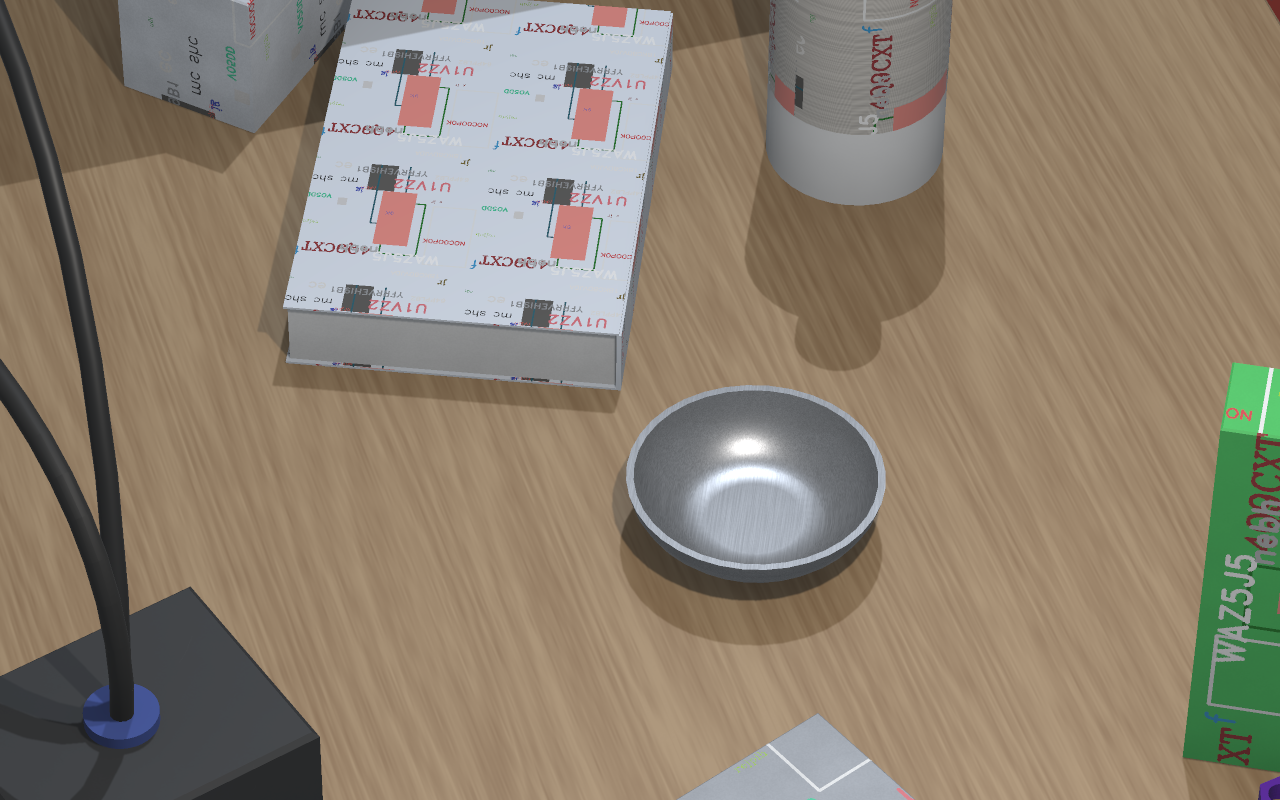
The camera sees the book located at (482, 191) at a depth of 2.30 m.
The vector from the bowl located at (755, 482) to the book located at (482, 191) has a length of 0.18 m.
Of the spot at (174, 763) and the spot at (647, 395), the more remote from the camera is the spot at (647, 395).
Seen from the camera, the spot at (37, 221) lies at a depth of 2.33 m.
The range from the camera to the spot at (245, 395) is 2.25 m.
